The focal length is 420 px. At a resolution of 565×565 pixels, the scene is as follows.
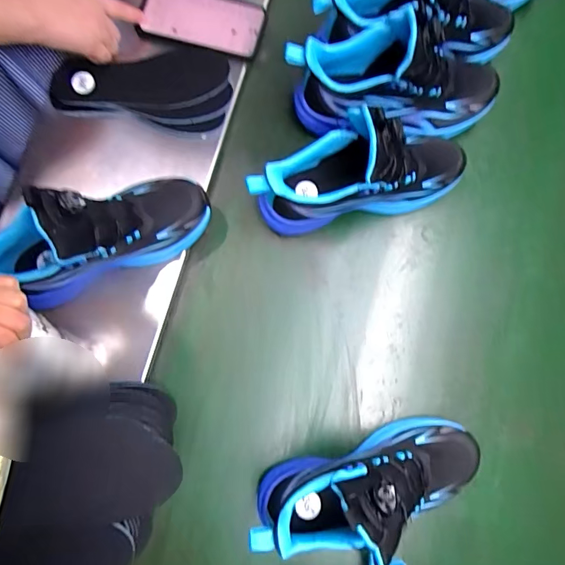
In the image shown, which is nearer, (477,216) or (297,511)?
(297,511)

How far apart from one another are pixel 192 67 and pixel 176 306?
315 mm

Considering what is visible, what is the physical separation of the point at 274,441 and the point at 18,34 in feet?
1.75

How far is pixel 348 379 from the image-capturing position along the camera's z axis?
51.1 centimetres

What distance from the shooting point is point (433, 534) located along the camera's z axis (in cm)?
48.3

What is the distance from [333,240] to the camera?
54.4 cm

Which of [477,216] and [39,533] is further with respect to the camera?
[477,216]

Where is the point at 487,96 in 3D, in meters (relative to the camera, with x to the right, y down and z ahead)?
(0.253, -0.230, 0.524)

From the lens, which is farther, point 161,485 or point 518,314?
point 518,314

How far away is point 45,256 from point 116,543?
30.8 cm

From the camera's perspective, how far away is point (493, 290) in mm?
529

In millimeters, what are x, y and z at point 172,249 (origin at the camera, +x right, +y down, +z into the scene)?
(-130, -39, 493)

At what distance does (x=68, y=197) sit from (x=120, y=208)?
0.230 feet

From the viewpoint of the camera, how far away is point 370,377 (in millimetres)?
512

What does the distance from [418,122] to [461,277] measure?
202mm

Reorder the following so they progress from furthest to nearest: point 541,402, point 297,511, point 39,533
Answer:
point 541,402
point 297,511
point 39,533

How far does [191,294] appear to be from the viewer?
1.733ft

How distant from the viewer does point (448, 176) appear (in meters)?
0.50

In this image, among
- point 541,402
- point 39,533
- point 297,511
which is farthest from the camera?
point 541,402

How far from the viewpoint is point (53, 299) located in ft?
1.55

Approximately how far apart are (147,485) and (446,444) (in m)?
0.31

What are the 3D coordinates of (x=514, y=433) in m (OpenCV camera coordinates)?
(0.278, 0.181, 0.507)

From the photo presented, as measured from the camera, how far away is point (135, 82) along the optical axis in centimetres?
53.8
